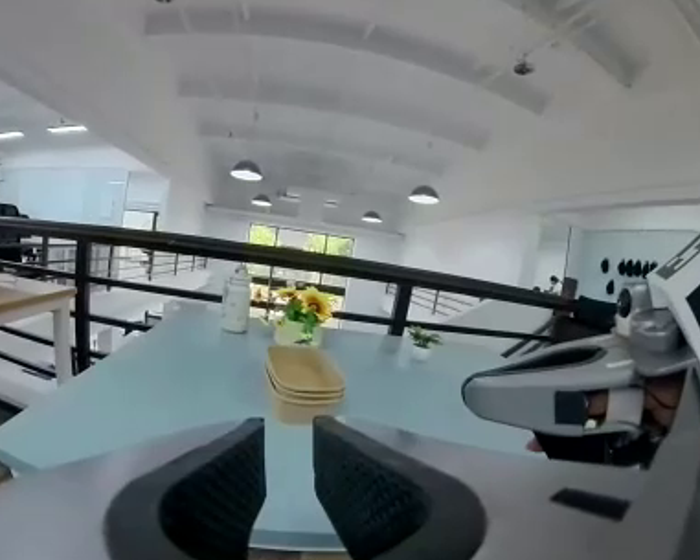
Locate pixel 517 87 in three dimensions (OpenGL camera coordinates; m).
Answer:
(2.418, 2.593, -3.245)

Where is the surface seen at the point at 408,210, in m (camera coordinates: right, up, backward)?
(1.432, 1.660, -6.655)

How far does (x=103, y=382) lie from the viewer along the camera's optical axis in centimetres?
32.1

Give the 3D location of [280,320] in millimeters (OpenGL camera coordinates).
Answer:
(-170, -101, -662)

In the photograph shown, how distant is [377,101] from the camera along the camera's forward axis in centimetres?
392.4

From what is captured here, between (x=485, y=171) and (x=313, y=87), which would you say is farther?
(x=485, y=171)

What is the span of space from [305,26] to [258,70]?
1027mm

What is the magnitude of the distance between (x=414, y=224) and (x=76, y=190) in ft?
24.382

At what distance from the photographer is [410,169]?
5645 mm

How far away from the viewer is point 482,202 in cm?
526.0

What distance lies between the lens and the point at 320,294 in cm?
73.2

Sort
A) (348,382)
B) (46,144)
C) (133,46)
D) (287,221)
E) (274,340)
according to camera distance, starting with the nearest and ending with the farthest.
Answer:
(348,382), (274,340), (133,46), (46,144), (287,221)

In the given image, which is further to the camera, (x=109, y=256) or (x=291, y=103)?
(x=291, y=103)

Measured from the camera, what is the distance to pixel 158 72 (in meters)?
2.817

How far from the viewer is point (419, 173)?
18.862 feet

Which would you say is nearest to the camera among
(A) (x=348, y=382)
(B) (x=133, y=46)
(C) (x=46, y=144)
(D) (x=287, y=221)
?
(A) (x=348, y=382)

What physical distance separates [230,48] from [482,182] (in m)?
4.787

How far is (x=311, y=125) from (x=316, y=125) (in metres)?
0.098

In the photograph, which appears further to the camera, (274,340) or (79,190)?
(79,190)

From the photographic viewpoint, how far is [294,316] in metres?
0.677

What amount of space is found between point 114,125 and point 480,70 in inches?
190.22

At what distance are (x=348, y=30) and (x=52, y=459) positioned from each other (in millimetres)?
4105

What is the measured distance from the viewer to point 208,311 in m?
0.894
